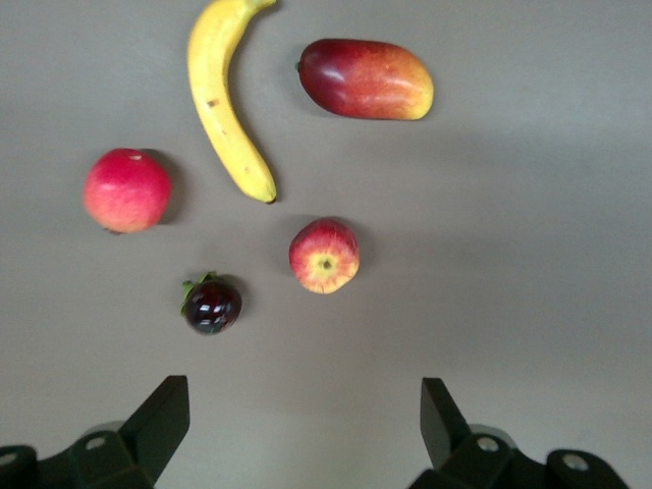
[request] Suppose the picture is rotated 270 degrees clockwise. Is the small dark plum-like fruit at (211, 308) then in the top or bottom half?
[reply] bottom
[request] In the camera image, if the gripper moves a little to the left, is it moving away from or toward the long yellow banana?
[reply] toward
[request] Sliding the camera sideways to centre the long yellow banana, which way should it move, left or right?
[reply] left
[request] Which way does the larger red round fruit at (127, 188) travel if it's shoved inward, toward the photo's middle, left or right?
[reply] right
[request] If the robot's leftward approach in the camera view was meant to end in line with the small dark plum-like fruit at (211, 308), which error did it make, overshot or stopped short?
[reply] stopped short
